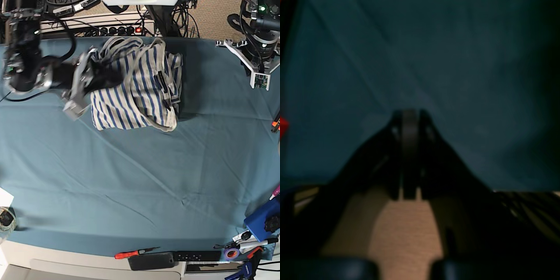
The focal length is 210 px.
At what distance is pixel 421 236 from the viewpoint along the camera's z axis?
101.3 centimetres

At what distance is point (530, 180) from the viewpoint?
0.18m

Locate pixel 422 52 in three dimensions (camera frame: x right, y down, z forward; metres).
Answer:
(0.002, -0.075, 0.182)

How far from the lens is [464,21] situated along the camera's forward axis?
176 mm

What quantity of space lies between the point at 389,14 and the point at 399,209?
3.119 ft

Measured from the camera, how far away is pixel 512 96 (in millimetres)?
174

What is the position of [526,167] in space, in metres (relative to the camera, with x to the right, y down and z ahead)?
(0.087, 0.023, 0.177)

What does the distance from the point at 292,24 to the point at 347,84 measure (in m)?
0.08

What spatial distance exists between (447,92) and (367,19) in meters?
0.10

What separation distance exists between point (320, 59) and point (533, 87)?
188 mm

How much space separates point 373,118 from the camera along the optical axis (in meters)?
0.19

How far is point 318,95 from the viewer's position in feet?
0.65

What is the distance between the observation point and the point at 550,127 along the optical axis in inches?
6.77

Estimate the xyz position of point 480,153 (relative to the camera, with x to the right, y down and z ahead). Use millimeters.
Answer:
(50, 12, 181)

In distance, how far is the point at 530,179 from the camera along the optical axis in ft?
0.58

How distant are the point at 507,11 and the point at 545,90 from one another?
6.9 cm

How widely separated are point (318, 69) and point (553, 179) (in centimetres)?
22.7

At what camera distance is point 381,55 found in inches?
7.34
